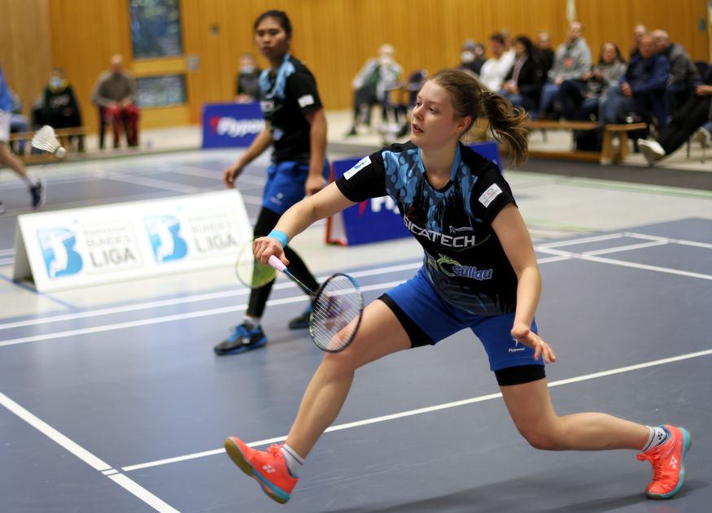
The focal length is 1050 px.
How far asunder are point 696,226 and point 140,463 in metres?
6.26

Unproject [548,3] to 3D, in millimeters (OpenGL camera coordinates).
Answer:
(5210, 6866, -28500)

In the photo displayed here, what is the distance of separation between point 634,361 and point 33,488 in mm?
3014

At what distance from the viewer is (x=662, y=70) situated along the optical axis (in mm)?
14445

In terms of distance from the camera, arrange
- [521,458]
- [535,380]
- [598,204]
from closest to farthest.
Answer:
[535,380], [521,458], [598,204]

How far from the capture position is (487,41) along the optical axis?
95.0 feet

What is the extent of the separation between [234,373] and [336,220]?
13.3ft

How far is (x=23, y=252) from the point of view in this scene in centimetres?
848

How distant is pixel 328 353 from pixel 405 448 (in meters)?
1.03

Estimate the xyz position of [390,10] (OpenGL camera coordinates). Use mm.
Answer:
(970, 6832, -29109)

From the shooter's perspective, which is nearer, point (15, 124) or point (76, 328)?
point (76, 328)

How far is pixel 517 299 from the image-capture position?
3377 millimetres

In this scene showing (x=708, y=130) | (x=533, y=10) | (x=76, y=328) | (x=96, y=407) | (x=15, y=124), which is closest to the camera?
(x=96, y=407)

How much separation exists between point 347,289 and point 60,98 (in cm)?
1733

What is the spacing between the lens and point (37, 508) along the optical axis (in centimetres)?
389

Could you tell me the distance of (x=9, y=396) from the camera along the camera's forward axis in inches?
215

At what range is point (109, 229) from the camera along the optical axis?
856cm

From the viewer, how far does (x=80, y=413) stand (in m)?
5.12

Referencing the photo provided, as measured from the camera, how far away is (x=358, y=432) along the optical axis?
15.1 feet

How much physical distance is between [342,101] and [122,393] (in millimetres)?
24354

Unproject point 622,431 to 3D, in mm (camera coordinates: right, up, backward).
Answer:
(914, -599, -3596)

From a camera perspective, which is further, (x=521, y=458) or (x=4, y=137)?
(x=4, y=137)
